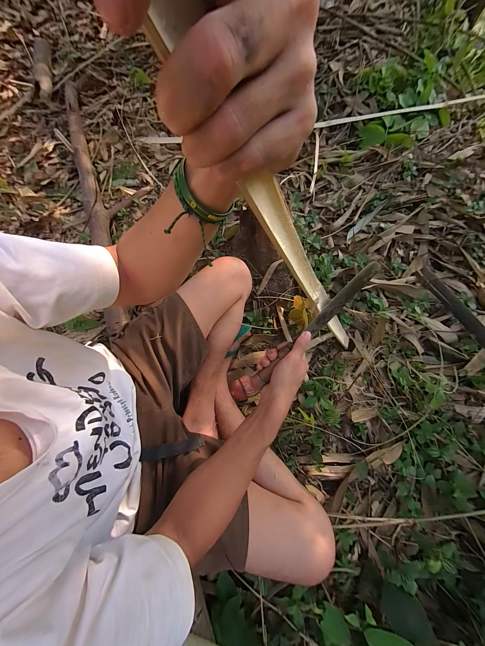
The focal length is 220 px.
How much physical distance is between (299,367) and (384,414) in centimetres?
42.5

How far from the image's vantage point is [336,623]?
1.497 feet

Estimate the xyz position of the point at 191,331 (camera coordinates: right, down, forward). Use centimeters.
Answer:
(-11.6, 1.8, 50.6)

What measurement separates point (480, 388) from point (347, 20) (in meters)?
1.74

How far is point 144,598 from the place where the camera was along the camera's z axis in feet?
0.69

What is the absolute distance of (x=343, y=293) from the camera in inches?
15.76

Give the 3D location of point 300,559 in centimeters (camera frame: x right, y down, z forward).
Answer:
(9.7, 40.0, 37.9)

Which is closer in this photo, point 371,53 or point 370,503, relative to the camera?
point 370,503

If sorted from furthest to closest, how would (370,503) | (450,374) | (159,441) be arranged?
1. (450,374)
2. (370,503)
3. (159,441)

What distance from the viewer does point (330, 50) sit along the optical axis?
3.626 feet

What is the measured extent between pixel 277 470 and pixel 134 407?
0.32 meters

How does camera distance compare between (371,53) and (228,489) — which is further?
(371,53)

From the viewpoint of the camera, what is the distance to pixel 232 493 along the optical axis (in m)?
0.32

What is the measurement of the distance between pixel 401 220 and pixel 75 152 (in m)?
1.27

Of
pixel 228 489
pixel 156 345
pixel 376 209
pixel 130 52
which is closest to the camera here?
pixel 228 489

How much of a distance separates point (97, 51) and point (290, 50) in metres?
1.91

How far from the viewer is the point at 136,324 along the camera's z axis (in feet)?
1.67

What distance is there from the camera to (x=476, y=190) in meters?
0.86

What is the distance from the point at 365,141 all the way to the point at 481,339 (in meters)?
0.90

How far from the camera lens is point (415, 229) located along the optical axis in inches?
32.48

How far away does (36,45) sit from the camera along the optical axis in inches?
48.24

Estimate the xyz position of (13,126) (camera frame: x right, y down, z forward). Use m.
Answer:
(-1.035, -0.888, 1.014)

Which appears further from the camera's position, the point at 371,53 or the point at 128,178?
the point at 371,53
